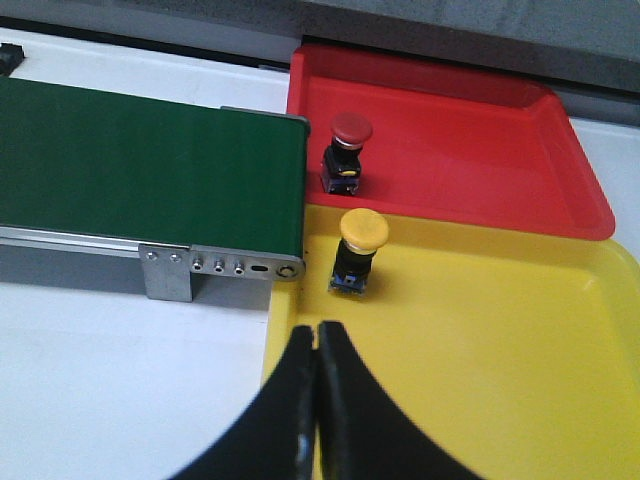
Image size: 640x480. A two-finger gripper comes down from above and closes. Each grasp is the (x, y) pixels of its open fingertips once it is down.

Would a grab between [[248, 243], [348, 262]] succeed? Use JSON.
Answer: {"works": false, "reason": "finger_hits_object"}

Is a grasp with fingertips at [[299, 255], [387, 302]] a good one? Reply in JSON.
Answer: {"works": false, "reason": "slips"}

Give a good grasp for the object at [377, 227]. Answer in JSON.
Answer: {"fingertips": [[322, 237], [393, 263]]}

